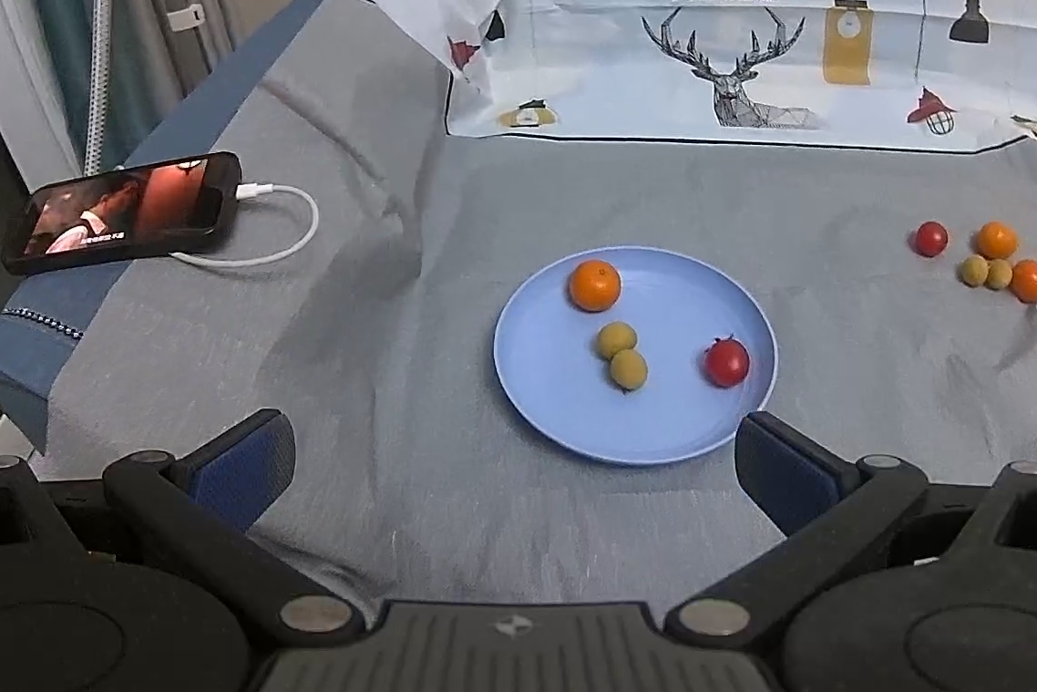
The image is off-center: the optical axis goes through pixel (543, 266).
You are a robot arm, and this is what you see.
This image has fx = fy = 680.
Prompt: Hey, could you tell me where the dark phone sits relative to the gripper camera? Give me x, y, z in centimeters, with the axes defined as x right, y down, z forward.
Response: (-21.0, -2.6, 35.7)

